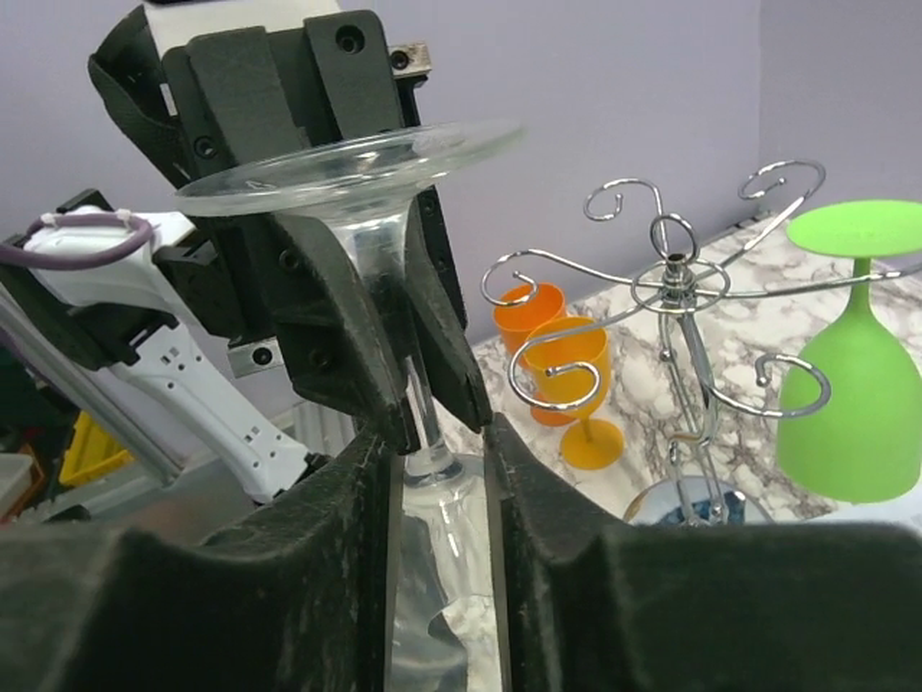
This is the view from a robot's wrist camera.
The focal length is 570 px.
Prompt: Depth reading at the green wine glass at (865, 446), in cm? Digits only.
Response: 32.7

